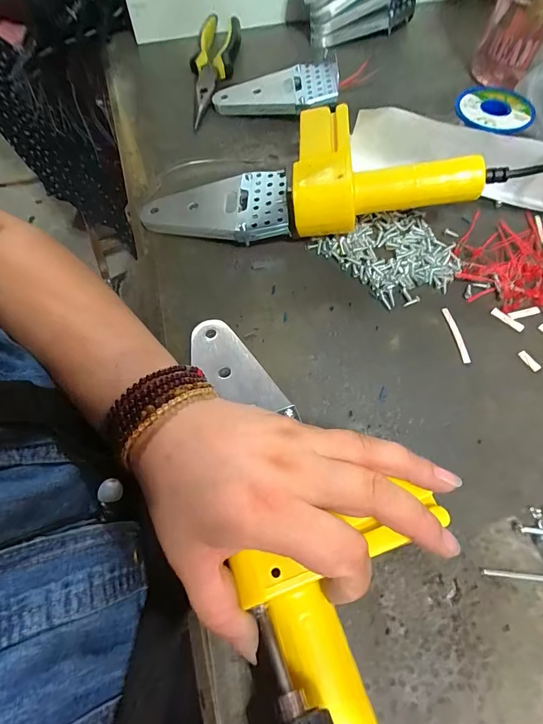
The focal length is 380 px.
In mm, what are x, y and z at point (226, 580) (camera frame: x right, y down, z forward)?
(-22, 105, 185)

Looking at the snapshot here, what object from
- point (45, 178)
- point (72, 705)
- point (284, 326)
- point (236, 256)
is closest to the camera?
point (72, 705)

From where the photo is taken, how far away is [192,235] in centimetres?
33.0

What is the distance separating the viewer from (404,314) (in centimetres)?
31.0

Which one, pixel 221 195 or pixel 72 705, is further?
pixel 221 195

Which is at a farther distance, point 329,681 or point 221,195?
point 221,195

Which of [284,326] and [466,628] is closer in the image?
[466,628]

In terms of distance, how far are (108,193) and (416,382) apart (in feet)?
2.97

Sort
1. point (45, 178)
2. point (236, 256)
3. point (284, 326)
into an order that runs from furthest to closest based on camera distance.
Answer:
point (45, 178), point (236, 256), point (284, 326)

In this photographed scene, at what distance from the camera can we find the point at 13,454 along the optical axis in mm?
177

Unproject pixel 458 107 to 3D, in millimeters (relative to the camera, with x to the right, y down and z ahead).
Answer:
(165, -224, 339)

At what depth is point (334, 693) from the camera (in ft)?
0.55

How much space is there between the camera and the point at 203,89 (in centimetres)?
41.4

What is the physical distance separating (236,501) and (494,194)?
1.232ft

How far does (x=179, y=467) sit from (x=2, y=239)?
0.21m

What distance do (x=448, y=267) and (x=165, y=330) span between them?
241 millimetres

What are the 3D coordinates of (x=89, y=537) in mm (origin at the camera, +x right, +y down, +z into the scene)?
(-86, 84, 183)

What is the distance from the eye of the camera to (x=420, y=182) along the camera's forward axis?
30.1 cm

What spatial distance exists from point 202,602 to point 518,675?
6.81 inches

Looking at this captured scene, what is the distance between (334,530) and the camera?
0.16m

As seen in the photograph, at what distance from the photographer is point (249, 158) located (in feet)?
1.26

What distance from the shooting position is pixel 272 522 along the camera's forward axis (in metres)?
0.17

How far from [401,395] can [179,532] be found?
17.8cm
